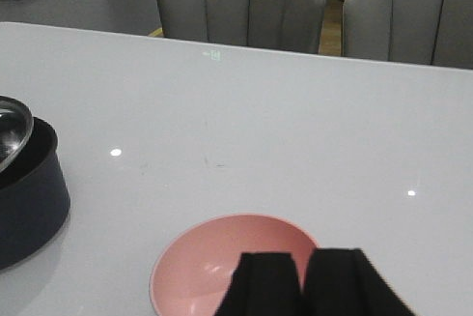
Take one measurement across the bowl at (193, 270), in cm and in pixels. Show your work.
Physical size ≈ 13.0 cm
Edge pixels: (153, 306), (297, 226)
Size in pixels = √((297 - 153)² + (306 - 226)²) = 165 px
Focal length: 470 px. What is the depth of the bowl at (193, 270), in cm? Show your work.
Distance = focal length · physical size / size in pixels = 470 · 13.0 / 165 = 37.0 cm
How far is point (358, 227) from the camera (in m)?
0.49
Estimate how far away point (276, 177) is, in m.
0.57
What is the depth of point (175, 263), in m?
0.39
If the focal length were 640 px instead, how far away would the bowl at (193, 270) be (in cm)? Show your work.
Distance = focal length · physical size / size in pixels = 640 · 13.0 / 165 = 50.4 cm
